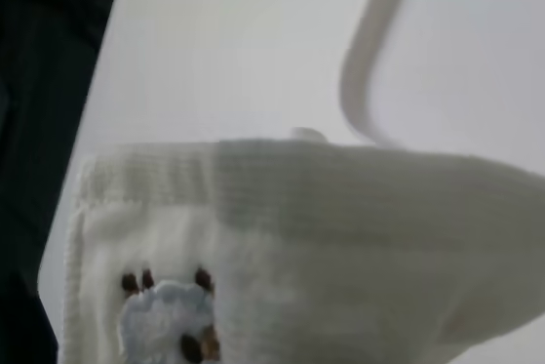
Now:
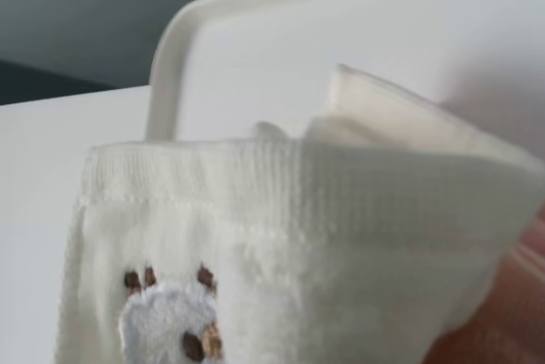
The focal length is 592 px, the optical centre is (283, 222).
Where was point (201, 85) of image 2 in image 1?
out of view
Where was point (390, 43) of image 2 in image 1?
out of view
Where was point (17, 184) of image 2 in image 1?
out of view
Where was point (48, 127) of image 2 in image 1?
out of view
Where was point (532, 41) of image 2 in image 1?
out of view
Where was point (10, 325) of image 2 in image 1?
out of view
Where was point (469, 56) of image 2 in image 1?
out of view
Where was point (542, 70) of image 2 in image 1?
out of view
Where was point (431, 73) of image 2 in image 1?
out of view
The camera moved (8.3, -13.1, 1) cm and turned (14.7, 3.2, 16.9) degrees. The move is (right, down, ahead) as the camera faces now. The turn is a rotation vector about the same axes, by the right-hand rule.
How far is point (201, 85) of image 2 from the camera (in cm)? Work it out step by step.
Match in image 1: out of view, so can't triangulate
Depth ≈ 28.8 cm
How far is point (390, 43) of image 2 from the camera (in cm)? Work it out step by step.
Match in image 1: out of view, so can't triangulate
Depth ≈ 20.5 cm
